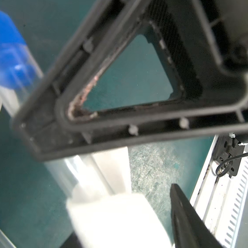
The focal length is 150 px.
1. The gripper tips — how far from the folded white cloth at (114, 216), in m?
0.044 metres
